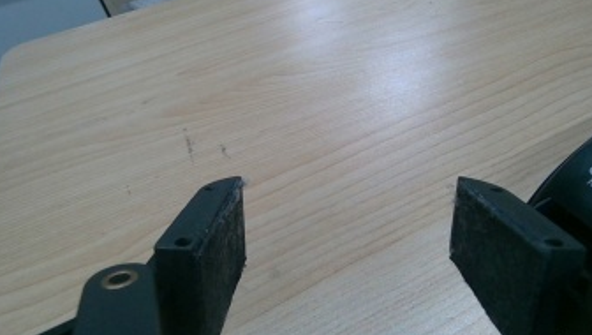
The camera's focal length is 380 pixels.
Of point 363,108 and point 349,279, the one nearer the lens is point 349,279.
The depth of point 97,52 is 391 mm.
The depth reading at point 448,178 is 209 mm.
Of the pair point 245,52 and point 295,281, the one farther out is point 245,52.
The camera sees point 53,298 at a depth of 194 mm.
